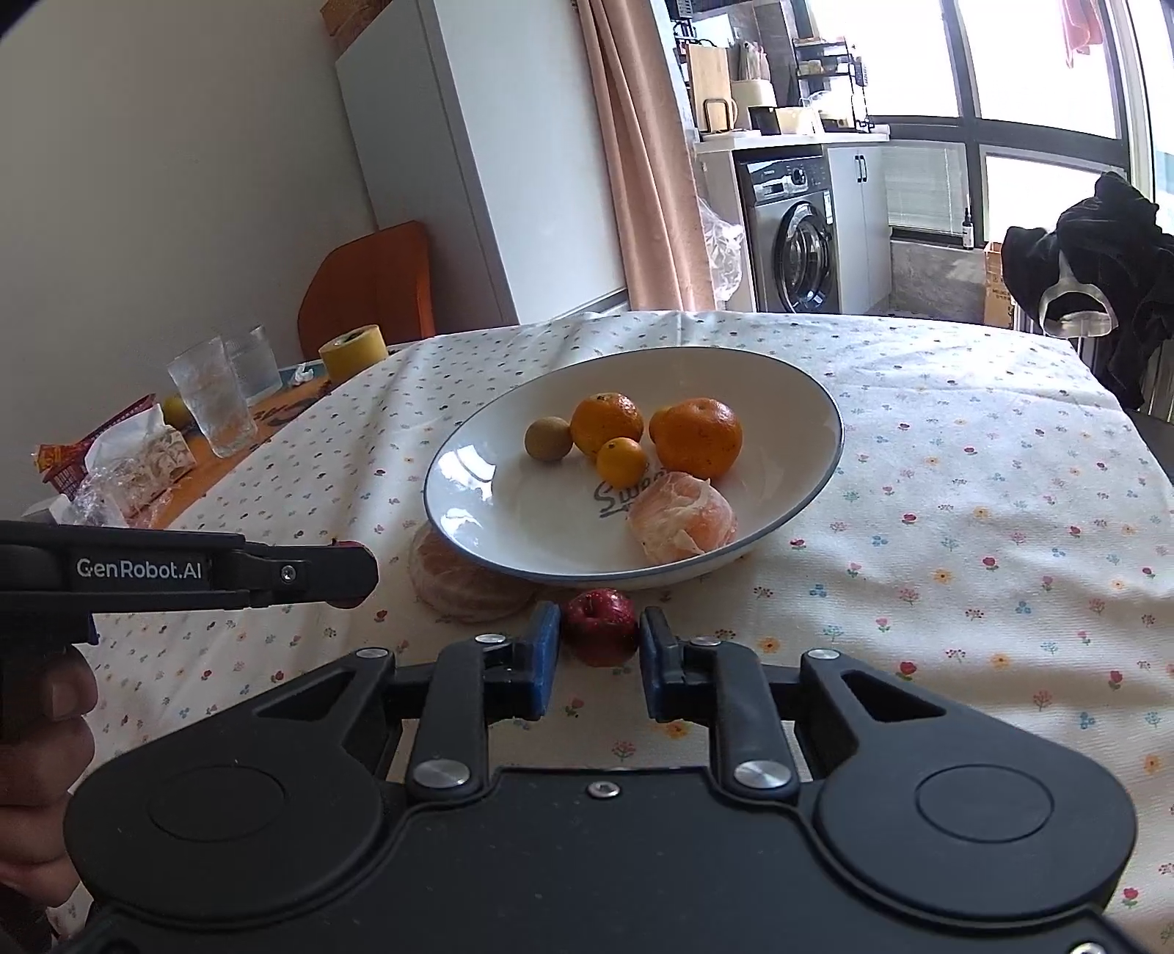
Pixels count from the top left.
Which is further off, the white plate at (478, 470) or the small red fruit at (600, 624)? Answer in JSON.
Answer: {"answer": "white plate"}
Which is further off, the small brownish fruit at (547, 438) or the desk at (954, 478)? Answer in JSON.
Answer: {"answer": "small brownish fruit"}
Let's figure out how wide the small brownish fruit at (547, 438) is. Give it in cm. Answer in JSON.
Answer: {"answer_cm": 2.8}
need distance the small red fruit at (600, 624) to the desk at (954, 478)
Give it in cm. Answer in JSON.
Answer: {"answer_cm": 21.4}
